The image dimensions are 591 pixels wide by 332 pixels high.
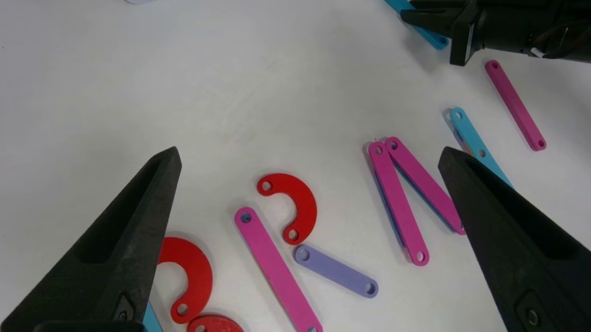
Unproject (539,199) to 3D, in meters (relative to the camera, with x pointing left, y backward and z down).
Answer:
(-0.286, -0.396, 0.040)

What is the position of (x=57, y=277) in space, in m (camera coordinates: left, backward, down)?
(0.050, -0.068, 0.023)

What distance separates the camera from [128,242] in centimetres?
7.7

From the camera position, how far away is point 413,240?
32.8 cm

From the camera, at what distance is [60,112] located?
27.9cm

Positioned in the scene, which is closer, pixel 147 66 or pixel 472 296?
pixel 147 66

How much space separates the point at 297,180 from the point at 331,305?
0.118 m

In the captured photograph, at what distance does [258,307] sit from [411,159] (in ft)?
0.687

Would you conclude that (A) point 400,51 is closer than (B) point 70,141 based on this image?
No

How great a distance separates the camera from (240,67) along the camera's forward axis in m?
0.336

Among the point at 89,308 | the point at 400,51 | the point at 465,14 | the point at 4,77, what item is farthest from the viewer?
the point at 400,51

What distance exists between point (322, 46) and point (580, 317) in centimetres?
34.5

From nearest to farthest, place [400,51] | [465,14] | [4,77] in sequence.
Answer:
[4,77] → [465,14] → [400,51]

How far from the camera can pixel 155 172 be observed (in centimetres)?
10.4

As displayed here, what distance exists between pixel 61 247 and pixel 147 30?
0.211 meters

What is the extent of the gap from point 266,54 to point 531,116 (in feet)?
1.120

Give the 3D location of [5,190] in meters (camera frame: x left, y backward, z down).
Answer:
(0.228, -0.253, 0.019)

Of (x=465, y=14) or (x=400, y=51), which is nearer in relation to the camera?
(x=465, y=14)

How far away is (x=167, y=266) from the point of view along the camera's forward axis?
26.9 centimetres

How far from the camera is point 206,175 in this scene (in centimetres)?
29.9

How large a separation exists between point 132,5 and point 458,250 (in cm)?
41.1

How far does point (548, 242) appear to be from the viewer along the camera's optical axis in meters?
0.084

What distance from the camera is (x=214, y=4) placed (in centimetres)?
34.6
